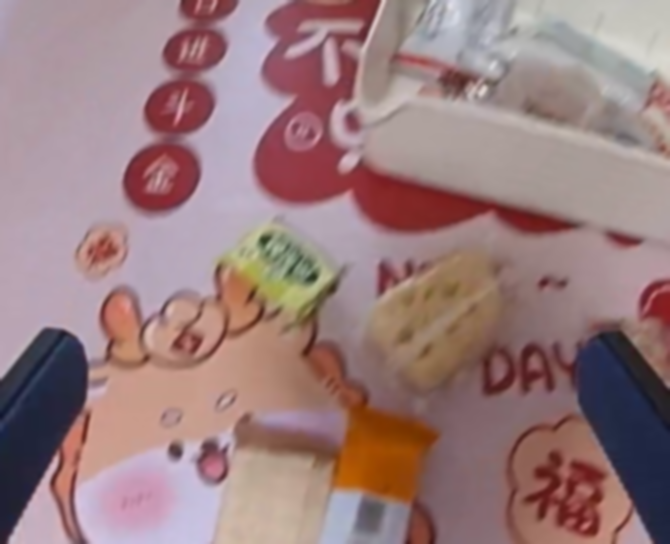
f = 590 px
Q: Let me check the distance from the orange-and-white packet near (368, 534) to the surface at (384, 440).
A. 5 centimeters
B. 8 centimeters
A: A.
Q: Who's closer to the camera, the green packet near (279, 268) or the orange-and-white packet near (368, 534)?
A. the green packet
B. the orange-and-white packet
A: B.
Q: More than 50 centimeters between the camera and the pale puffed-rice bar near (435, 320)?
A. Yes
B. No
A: B.
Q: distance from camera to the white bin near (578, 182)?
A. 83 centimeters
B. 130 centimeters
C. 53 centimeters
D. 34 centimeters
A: D.
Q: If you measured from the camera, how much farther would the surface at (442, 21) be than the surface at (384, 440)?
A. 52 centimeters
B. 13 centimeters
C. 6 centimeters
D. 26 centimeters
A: B.
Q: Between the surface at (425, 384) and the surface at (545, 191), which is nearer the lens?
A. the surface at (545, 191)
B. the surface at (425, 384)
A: B.
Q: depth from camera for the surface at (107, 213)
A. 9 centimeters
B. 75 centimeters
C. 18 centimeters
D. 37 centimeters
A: D.
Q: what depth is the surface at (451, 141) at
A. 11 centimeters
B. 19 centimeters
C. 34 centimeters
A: C.
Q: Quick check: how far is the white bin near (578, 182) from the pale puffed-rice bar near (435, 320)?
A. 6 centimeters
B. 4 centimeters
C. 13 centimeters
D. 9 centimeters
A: C.
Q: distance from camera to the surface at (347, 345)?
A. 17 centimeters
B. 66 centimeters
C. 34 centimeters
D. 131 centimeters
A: C.
